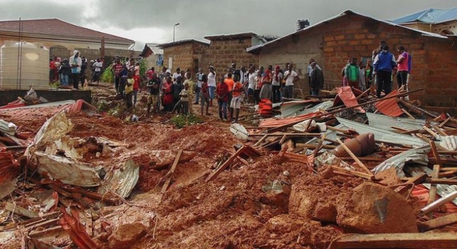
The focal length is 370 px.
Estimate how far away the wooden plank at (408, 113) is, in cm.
885.2
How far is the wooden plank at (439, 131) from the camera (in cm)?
734.2
